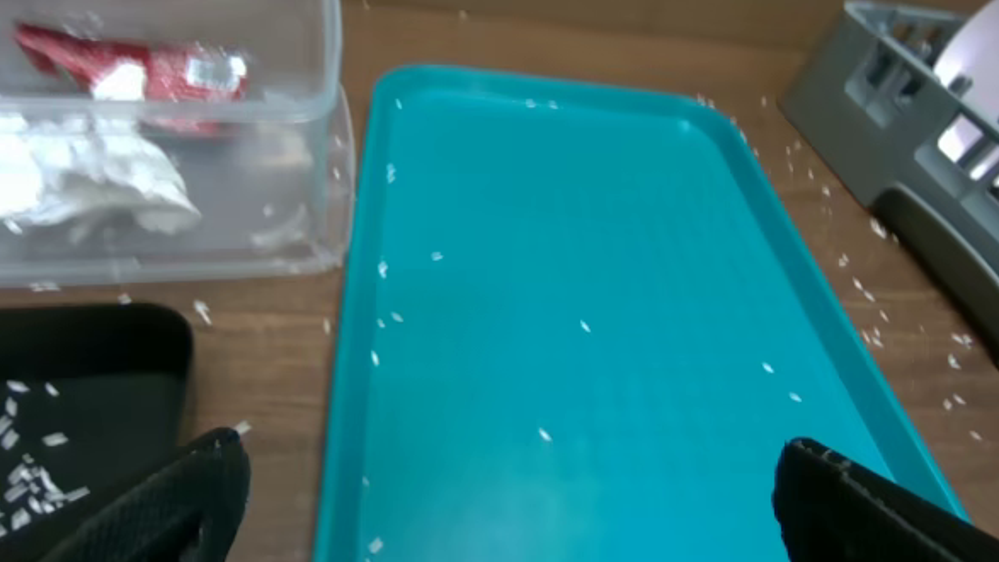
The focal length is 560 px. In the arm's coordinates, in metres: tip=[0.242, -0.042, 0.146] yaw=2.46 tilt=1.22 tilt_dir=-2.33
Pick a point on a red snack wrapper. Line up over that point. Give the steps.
Red snack wrapper: at (193, 72)
Where the gripper would land: below the picture
Gap right in the picture ~ -0.185 m
Gap up in the picture ~ 0.289 m
Picture right, in the arm's axes = (cos(yaw), sin(yaw)) = (cos(2.46), sin(2.46)) = (-0.777, 0.630)
Picture up, in the arm's axes = (-sin(yaw), cos(yaw)) = (-0.630, -0.777)
Move = gap right * picture right + gap up * picture up = -0.185 * (-0.777, 0.630) + 0.289 * (-0.630, -0.777) = (-0.038, -0.341) m
Goal = tip + move = (0.242, -0.042) + (-0.038, -0.341) = (0.204, -0.383) m
Length of the move = sqrt((-0.038)**2 + (-0.341)**2) = 0.343 m
Lined up to begin with (within 0.02 m)? 0.343 >= 0.02, so no
